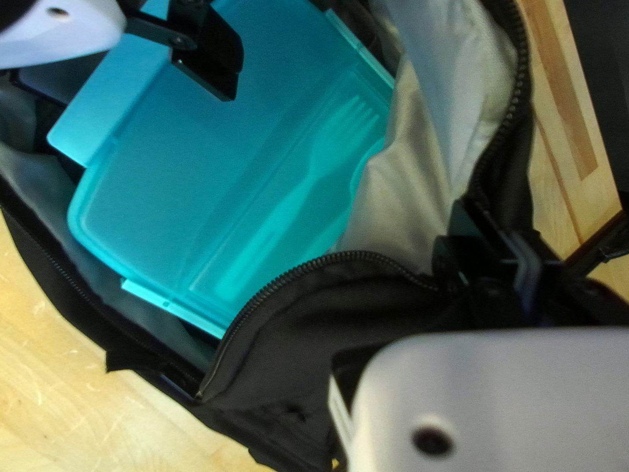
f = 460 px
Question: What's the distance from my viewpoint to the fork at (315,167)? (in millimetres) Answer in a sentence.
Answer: The fork at (315,167) appears at a camera distance of 259 mm.

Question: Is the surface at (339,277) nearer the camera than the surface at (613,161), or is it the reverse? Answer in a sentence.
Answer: Of the surface at (339,277) and the surface at (613,161), the camera is closer to the surface at (339,277).

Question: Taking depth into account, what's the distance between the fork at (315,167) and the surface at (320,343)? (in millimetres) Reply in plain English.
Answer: Straight-line distance, the fork at (315,167) to the surface at (320,343): 122 mm.

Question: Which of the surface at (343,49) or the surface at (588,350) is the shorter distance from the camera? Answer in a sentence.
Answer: Of the two, the surface at (343,49) and the surface at (588,350), the one nearest the camera is the surface at (588,350).

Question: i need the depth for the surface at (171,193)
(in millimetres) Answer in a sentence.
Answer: The surface at (171,193) is at a depth of 234 mm.

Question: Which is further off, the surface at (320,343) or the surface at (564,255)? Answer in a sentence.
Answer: Of the surface at (320,343) and the surface at (564,255), the one with the larger depth is the surface at (564,255).

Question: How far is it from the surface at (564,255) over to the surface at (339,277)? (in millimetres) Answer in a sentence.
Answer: Going straight from the surface at (564,255) to the surface at (339,277) covers 462 mm.

